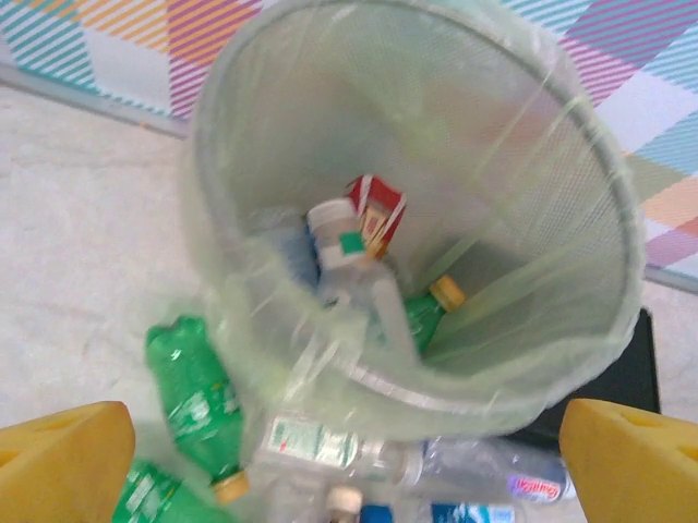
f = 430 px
the depth at the surface at 536,291? Roughly is fine.

Looks like 31cm.

From the camera, how far is the surface at 374,494? Roughly is fine.

It's roughly 40cm from the lens.

How far off is the surface at 223,284 from whoever took this picture? Roughly is fine.

The depth is 19cm.

If I'm looking through this camera, how far away is the surface at 673,444? Roughly is fine.

It's roughly 7cm from the lens.

Is the surface at 335,434 at a shallower depth than the surface at 517,364?

no

How far into the scene is the surface at 431,344, counting from the camera? Roughly is fine.

41cm.

How far off is the surface at 335,434 from the surface at 536,291? Roughly is fine.

Somewhere around 21cm.

